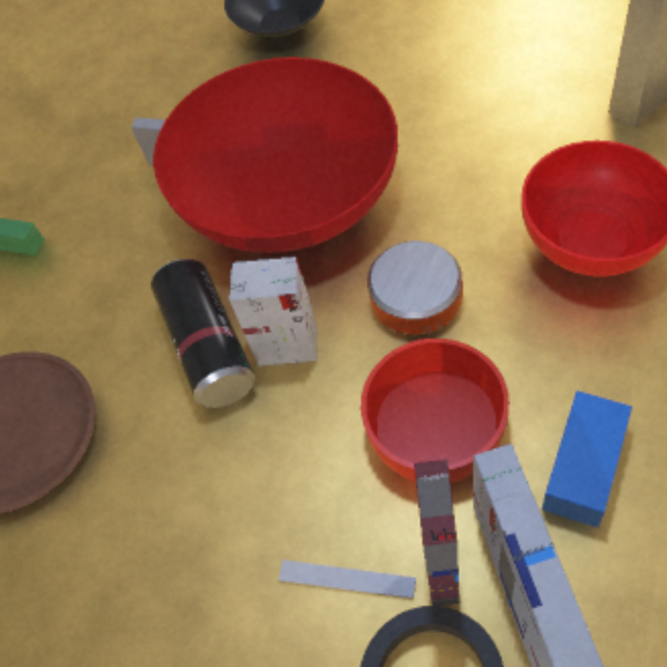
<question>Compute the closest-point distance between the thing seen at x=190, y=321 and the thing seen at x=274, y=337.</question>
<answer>0.006 m</answer>
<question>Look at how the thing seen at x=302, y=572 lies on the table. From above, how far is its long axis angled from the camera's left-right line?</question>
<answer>11°</answer>
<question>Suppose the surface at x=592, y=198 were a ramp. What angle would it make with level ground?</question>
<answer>36°</answer>
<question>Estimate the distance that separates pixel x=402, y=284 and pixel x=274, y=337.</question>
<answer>0.122 m</answer>
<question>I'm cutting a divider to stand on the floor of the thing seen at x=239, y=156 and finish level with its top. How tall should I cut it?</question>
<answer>0.069 m</answer>
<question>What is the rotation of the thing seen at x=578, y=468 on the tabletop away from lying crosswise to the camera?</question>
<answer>67°</answer>
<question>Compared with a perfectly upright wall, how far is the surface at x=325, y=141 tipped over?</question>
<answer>60°</answer>
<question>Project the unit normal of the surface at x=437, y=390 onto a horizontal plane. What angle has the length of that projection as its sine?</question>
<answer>0°</answer>
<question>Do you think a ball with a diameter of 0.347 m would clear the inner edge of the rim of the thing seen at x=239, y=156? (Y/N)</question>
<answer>N</answer>
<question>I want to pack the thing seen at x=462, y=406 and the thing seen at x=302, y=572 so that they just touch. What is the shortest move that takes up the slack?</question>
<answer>0.074 m</answer>
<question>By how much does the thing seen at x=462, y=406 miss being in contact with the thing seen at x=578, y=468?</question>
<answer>0.044 m</answer>
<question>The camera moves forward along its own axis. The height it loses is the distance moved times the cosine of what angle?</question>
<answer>33°</answer>
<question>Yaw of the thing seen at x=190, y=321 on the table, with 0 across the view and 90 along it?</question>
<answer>67°</answer>
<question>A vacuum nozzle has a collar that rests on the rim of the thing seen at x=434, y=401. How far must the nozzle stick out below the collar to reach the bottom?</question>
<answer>0.040 m</answer>
